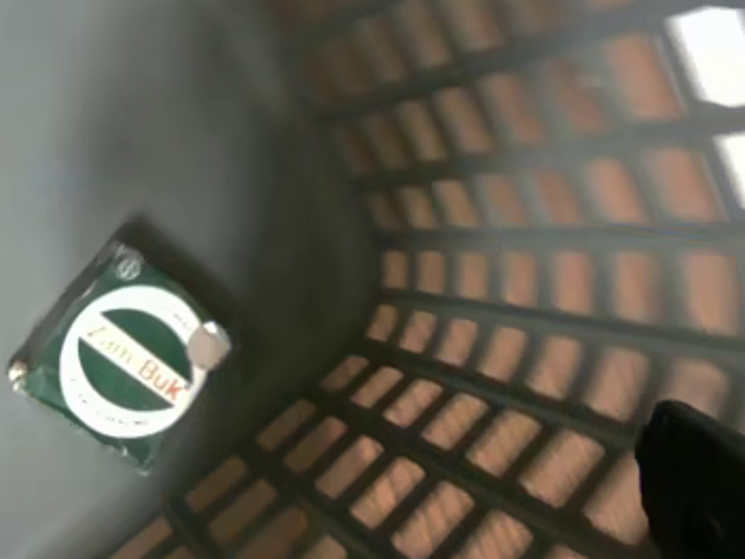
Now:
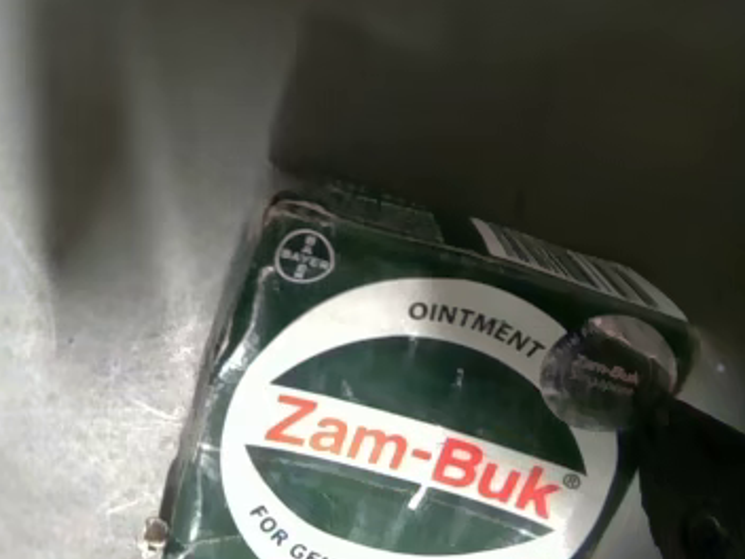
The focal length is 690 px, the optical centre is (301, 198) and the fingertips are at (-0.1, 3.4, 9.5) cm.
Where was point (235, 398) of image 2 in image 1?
[81, 314]
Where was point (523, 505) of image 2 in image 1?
[167, 393]
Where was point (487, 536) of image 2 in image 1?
[150, 404]
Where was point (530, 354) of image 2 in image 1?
[186, 332]
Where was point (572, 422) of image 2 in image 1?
[193, 363]
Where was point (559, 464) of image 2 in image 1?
[184, 379]
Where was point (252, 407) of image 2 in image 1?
[86, 321]
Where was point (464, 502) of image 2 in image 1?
[145, 387]
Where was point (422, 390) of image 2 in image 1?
[147, 336]
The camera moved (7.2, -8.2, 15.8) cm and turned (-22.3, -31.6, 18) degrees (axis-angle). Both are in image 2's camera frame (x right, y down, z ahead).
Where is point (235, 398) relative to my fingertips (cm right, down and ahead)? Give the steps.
Match in image 1: (81, 314)
Lens distortion: small
Without the rotation = (81, 314) rotated by (22.3, 31.6, -18) degrees = (473, 40)
Disparity in y = 40 - 398 = -358 px
Pixels from centre = 40 - 198 = -158 px
Depth = (focal length * move down - pixels from centre * move ahead) / disparity = (690 * (-8.2) - (-158) * 15.8) / (-358) = (-5658 - (-2496.4)) / (-358) = -3161.6 / (-358) = 8.8 cm
Right of the camera = (x - centre x) * depth / focal length = (235 - 301) * 8.8 / 690 = -0.8 cm
Down from the camera = (y - centre y) * depth / focal length = (398 - 198) * 8.8 / 690 = 2.6 cm
From the fingertips = (right, down, depth) - fingertips = (-0.8, 2.6, 8.8) - (-0.1, 3.4, 9.5) = (-0.7, -0.8, -0.7) cm
Between the fingers? maybe
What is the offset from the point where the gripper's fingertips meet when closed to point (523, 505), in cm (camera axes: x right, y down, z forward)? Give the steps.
Match in image 1: (167, 393)
Lens distortion: small
Without the rotation = (167, 393) rotated by (22.3, 31.6, -18) degrees = (584, 89)
Disparity in y = 89 - 505 = -416 px
Pixels from centre = 89 - 198 = -109 px
Depth = (focal length * move down - pixels from centre * move ahead) / disparity = (690 * (-8.2) - (-109) * 15.8) / (-416) = (-5658 - (-1722.2)) / (-416) = -3935.8 / (-416) = 9.5 cm
Right of the camera = (x - centre x) * depth / focal length = (523 - 301) * 9.5 / 690 = 3.1 cm
Down from the camera = (y - centre y) * depth / focal length = (505 - 198) * 9.5 / 690 = 4.2 cm
From the fingertips = (right, down, depth) - fingertips = (3.1, 4.2, 9.5) - (-0.1, 3.4, 9.5) = (3.2, 0.8, 0.0) cm
Between the fingers? maybe
